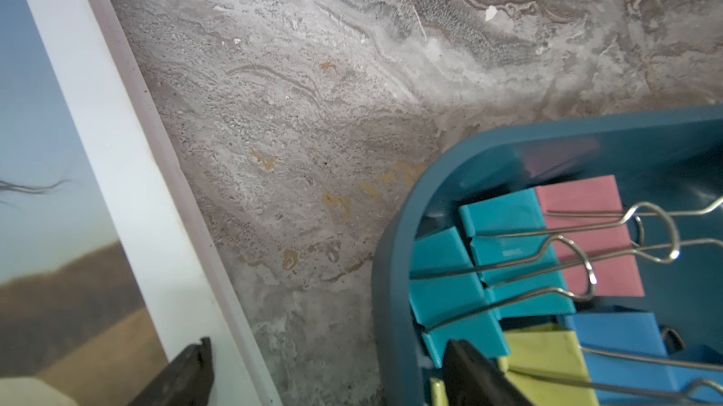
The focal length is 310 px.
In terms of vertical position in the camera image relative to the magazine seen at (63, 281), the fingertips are further down.
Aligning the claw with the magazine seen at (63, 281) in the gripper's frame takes 0.081 meters left and 0.019 meters up.
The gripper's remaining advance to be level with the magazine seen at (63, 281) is 0.006 meters.
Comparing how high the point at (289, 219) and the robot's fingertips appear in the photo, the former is higher.
